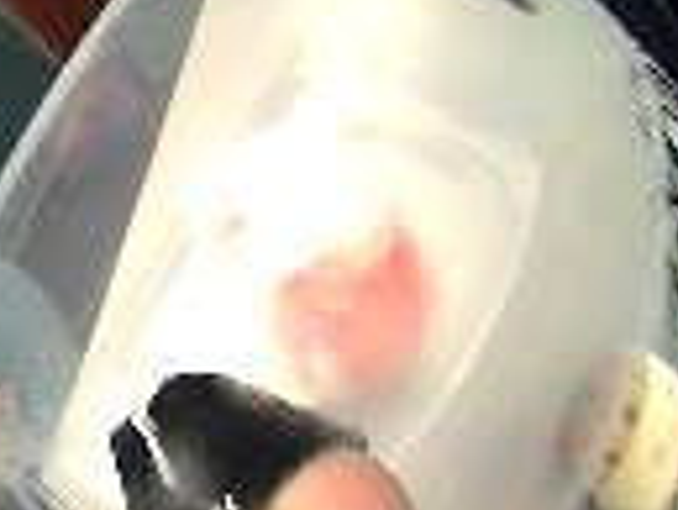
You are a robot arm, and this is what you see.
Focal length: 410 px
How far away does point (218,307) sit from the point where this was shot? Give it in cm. 26.6 centimeters or so.
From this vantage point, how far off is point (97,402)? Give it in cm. Around 24.1 centimeters.
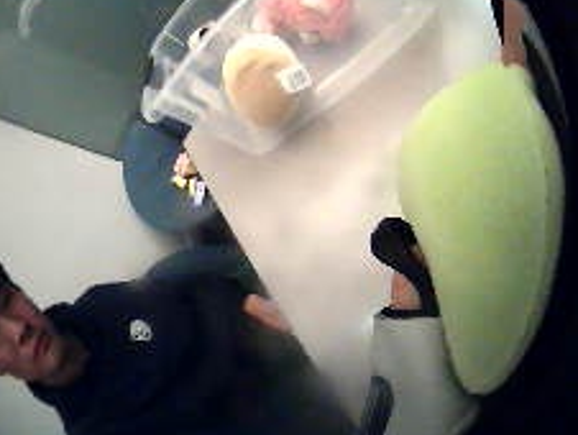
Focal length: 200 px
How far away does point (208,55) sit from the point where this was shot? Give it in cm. 10.7 centimeters or so.
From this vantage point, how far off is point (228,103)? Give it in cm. Around 17.0 centimeters.
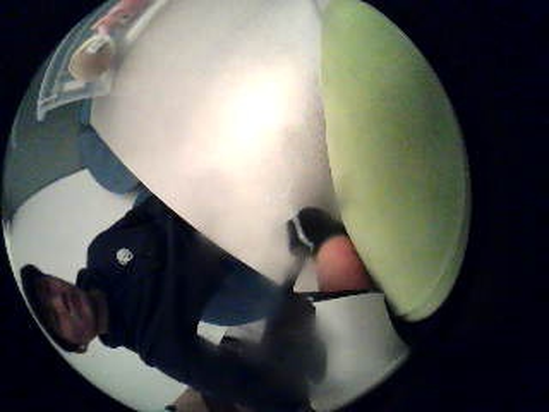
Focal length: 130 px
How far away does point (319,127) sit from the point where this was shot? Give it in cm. 7.7 centimeters or so.
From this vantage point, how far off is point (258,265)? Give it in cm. Around 12.7 centimeters.
